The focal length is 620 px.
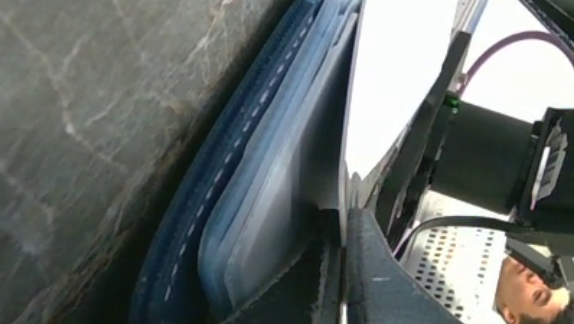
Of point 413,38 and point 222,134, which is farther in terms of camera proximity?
point 413,38

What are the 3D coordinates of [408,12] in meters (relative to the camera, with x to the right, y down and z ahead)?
(0.032, -0.040, 0.162)

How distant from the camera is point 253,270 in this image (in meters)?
0.103

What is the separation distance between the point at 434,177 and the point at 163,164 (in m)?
0.318

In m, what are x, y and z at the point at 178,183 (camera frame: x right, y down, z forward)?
(-0.015, 0.003, 0.091)

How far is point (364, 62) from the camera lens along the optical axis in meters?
0.135

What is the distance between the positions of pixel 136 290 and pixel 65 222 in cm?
2.1

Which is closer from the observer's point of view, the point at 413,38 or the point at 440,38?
the point at 413,38

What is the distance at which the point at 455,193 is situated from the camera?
0.386 meters

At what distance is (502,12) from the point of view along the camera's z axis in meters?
0.605

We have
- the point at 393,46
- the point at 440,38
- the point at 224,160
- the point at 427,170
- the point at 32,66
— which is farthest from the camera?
the point at 427,170

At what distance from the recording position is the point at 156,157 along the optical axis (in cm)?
8.2

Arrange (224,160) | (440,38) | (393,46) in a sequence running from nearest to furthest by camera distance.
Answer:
1. (224,160)
2. (393,46)
3. (440,38)

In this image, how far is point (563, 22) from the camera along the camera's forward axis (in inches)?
8.08

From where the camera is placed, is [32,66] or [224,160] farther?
[224,160]

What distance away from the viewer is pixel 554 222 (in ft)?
1.133

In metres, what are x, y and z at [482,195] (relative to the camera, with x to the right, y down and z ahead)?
(0.121, 0.020, 0.375)

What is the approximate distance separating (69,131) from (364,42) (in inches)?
3.11

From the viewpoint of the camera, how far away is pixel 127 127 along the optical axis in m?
0.073

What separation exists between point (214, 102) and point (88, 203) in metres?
0.027

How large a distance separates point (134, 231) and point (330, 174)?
63 mm

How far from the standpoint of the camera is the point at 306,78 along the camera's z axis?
0.104 m

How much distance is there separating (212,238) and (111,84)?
0.031 metres
